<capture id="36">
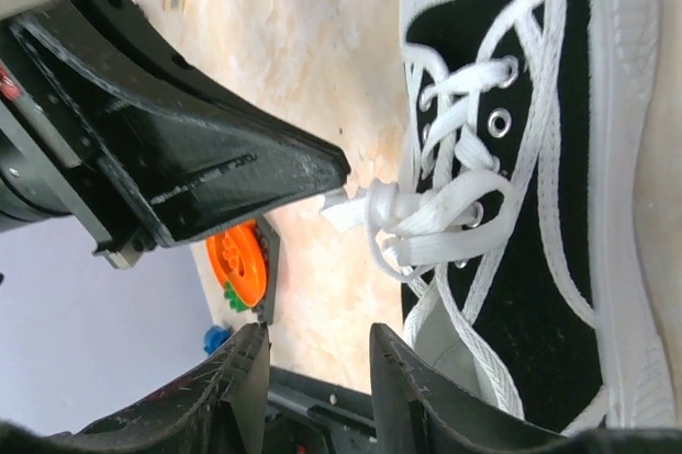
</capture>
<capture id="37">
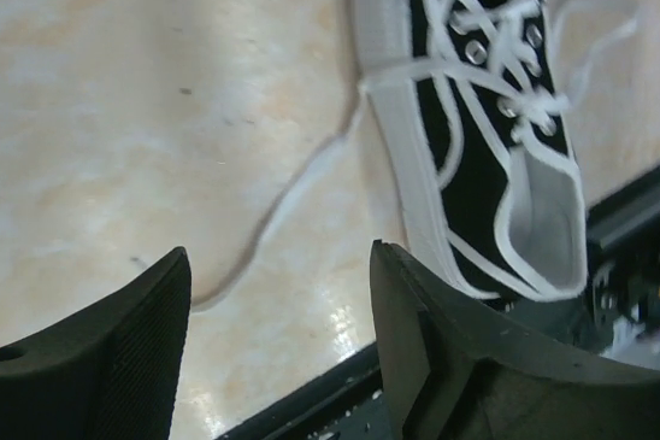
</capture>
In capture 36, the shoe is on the right.
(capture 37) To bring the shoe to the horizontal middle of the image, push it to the left.
